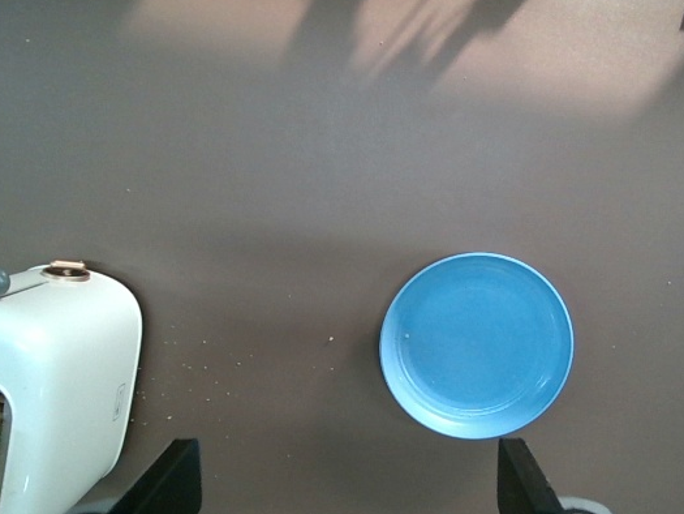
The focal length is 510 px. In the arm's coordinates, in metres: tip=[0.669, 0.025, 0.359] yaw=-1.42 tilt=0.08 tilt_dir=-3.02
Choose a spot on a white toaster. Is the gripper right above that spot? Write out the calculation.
White toaster: at (50, 346)
Going straight down, the gripper lands at: (374, 256)
Offset right in the picture ≈ -0.246 m
Offset up in the picture ≈ -0.040 m
Picture right, in the arm's axes = (cos(yaw), sin(yaw)) = (cos(-1.42), sin(-1.42)) = (0.150, -0.989)
Picture up, in the arm's axes = (-sin(yaw), cos(yaw)) = (0.989, 0.150)
Move = offset right × picture right + offset up × picture up = -0.246 × (0.150, -0.989) + (-0.040) × (0.989, 0.150) = (-0.076, 0.237) m
New position = tip + move = (0.669, 0.025) + (-0.076, 0.237) = (0.593, 0.262) m
Length of the move = √((-0.076)² + 0.237²) = 0.249 m
Lined up (within 0.02 m)? 0.249 ≥ 0.02, so no
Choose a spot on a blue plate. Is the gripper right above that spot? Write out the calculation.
Blue plate: at (476, 342)
Going straight down, the gripper lands at: (374, 256)
Offset right in the picture ≈ 0.106 m
Offset up in the picture ≈ -0.093 m
Picture right, in the arm's axes = (cos(yaw), sin(yaw)) = (cos(-1.42), sin(-1.42)) = (0.150, -0.989)
Picture up, in the arm's axes = (-sin(yaw), cos(yaw)) = (0.989, 0.150)
Move = offset right × picture right + offset up × picture up = 0.106 × (0.150, -0.989) + (-0.093) × (0.989, 0.150) = (-0.076, -0.119) m
New position = tip + move = (0.669, 0.025) + (-0.076, -0.119) = (0.593, -0.094) m
Length of the move = √((-0.076)² + (-0.119)²) = 0.141 m
Lined up (within 0.02 m)? 0.141 ≥ 0.02, so no
